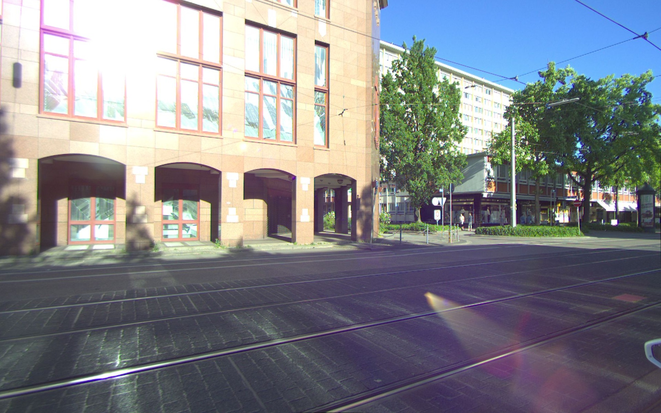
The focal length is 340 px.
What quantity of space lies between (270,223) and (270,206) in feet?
4.38

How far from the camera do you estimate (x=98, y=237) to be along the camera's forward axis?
15.2m

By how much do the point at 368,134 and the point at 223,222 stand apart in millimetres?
9359

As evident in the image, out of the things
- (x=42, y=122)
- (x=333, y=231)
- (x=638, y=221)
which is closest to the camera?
(x=42, y=122)

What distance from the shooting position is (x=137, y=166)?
13.7 meters

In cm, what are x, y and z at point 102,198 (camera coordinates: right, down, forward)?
(-1079, -48, 1588)

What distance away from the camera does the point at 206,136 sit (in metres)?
15.0

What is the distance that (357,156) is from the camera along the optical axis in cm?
1917

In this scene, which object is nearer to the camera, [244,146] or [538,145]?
[244,146]

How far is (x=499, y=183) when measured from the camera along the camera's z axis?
38.1 meters

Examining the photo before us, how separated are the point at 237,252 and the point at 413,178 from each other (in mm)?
26907

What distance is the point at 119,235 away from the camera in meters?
15.9

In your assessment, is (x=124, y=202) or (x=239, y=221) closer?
(x=124, y=202)

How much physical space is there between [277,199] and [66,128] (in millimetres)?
12478

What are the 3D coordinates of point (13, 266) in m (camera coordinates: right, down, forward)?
(-8.35, 1.44, 8.86)

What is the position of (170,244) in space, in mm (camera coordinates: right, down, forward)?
(-6776, 1406, 14114)

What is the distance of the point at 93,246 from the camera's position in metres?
12.7

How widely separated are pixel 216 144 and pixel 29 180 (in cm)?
666

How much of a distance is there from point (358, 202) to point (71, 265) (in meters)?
13.2

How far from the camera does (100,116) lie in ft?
42.7

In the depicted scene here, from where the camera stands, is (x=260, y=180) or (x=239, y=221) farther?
(x=260, y=180)

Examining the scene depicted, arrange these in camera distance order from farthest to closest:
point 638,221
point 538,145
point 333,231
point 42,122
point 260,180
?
point 638,221 > point 538,145 > point 333,231 > point 260,180 > point 42,122

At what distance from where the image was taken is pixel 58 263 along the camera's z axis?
9.41 meters
